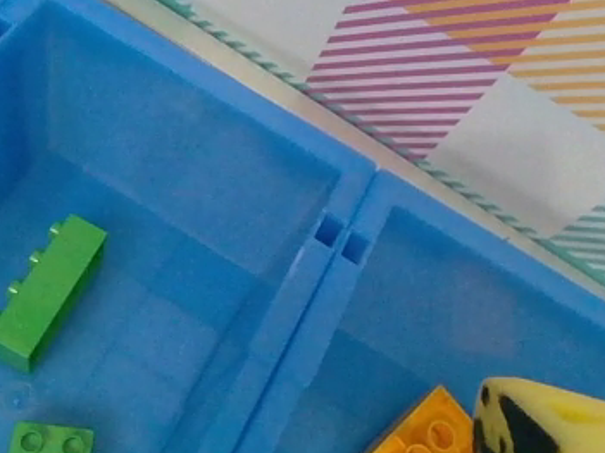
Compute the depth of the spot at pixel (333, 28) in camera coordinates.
38.1 cm

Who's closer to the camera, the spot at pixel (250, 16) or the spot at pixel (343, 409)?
the spot at pixel (343, 409)

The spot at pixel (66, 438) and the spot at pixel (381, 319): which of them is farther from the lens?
the spot at pixel (381, 319)

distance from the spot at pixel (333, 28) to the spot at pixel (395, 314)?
16.6 cm

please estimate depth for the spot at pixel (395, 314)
31.6 cm

